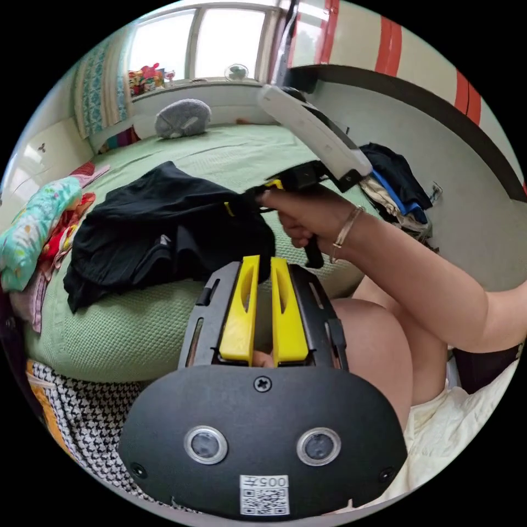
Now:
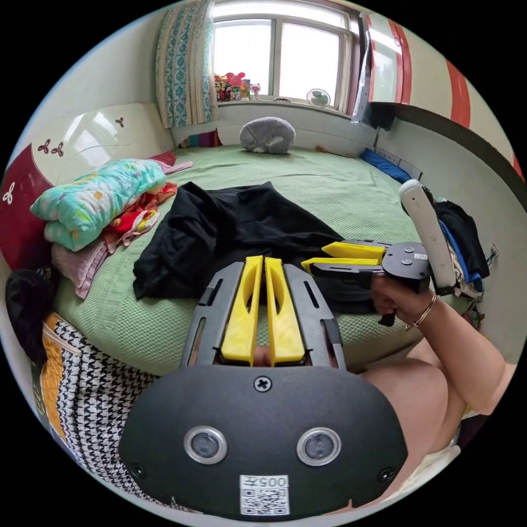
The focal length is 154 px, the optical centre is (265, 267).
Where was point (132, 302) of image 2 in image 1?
[70, 318]
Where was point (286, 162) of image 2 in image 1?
[202, 140]
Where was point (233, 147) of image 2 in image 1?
[150, 139]
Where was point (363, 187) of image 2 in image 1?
[281, 148]
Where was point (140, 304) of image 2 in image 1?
[76, 317]
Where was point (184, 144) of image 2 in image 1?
[103, 149]
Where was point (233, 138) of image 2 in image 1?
[149, 129]
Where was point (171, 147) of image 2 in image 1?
[90, 157]
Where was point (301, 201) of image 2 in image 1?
[207, 173]
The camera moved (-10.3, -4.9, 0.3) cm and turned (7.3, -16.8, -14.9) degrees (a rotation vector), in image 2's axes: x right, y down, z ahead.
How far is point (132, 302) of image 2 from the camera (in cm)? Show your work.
Same point in image 1: (70, 318)
Lens distortion: too large to triangulate
Estimated depth ≈ 27.6 cm
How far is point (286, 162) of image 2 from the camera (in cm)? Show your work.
Same point in image 1: (202, 140)
Lens distortion: too large to triangulate
Estimated depth ≈ 92.1 cm
